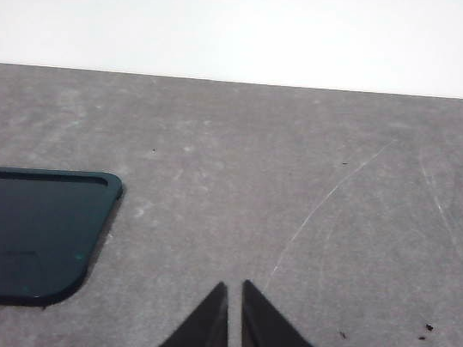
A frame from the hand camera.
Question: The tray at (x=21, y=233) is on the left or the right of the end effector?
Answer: Left

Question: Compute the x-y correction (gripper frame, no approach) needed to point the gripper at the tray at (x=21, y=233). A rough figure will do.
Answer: Left: 0.17 metres, then down: 0.06 metres

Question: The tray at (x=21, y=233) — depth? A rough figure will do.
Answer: 0.31 metres

